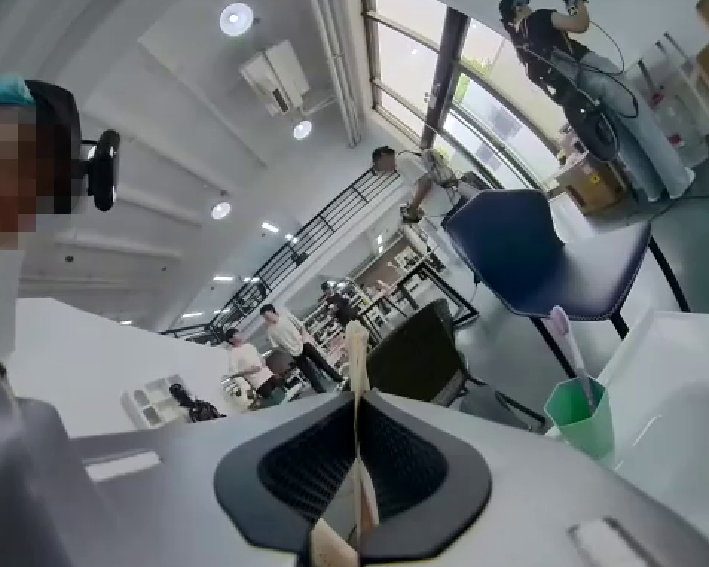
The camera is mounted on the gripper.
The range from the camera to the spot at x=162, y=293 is 6.3 m.
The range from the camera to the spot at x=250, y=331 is 6.3 m.
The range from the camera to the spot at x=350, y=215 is 6.0 m.
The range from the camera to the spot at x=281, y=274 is 6.6 m.
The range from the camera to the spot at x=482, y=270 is 0.7 m.
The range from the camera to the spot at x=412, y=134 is 4.6 m.
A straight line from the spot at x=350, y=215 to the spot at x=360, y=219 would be 0.5 m long.
